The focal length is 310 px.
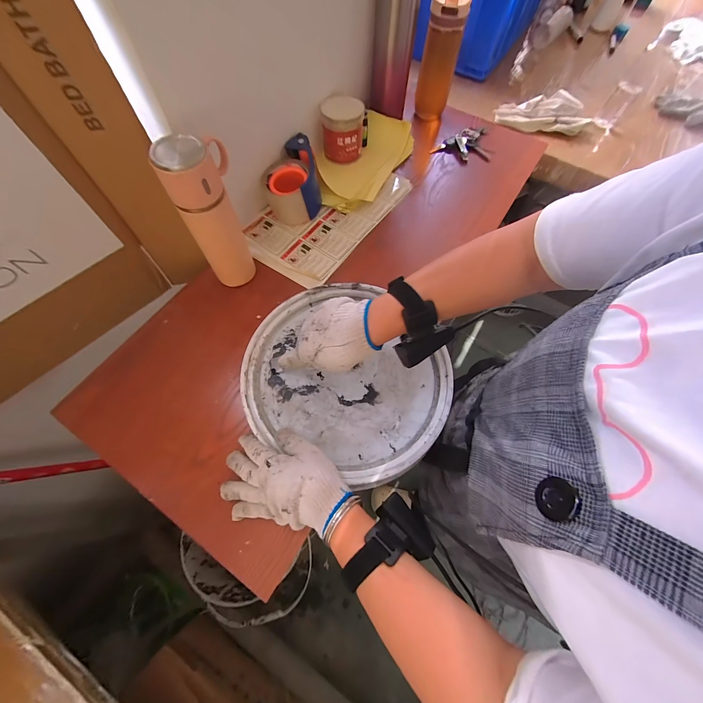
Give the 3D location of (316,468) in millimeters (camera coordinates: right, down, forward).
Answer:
(-40, 133, 346)

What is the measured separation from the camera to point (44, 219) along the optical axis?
0.406 meters

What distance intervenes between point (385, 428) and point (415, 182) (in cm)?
53.5

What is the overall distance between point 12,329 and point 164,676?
64.1 cm

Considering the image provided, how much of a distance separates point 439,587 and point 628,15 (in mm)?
2005

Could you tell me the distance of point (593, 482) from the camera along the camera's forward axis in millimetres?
168

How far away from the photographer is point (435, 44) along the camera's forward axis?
2.105 feet

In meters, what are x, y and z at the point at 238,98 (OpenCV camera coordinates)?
(-0.293, -0.657, 0.796)

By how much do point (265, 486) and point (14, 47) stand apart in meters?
0.512

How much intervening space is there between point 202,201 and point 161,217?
18.5 centimetres

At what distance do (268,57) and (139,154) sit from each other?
47.4 cm

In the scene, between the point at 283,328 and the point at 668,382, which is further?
the point at 283,328

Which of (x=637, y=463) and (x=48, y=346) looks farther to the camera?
(x=48, y=346)

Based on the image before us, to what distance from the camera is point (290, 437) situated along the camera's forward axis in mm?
387

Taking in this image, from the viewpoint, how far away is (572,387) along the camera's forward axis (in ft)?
0.627

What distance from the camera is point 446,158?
2.265 ft

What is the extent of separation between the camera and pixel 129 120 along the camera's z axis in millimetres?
377

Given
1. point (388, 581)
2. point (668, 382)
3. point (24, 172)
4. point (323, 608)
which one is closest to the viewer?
point (668, 382)

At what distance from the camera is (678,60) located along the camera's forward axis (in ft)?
3.292

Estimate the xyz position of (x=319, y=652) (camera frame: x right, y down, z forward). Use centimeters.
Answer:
(-10.0, 95.5, 96.9)

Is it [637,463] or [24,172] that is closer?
[637,463]

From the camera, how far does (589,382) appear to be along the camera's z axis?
0.184 m

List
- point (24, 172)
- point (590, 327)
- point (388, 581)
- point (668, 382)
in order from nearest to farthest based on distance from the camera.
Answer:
point (668, 382) → point (590, 327) → point (388, 581) → point (24, 172)
